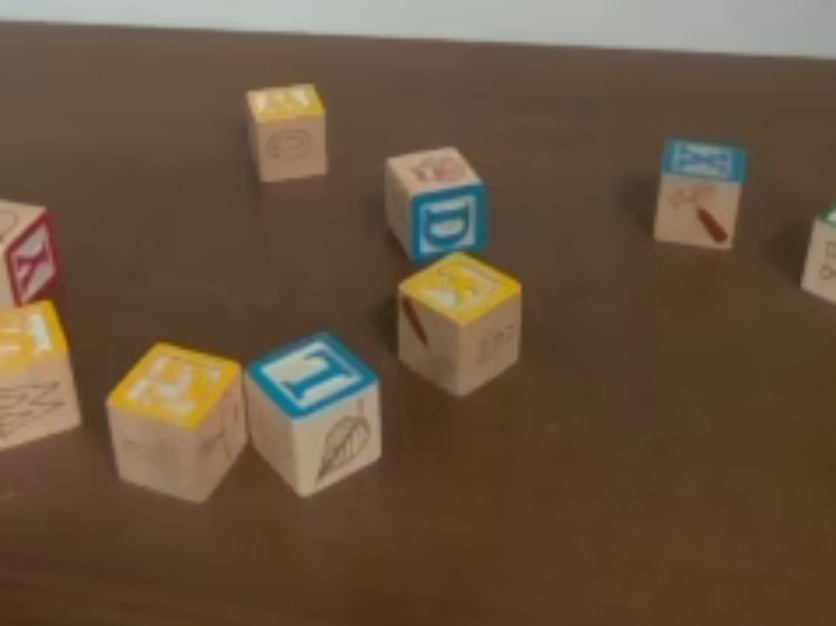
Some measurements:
The distance between the lens and the cube at pixel [316, 389] is 13.1 in.
To fit around the cube at pixel [316, 389], the fingers should spread 1.6 in.
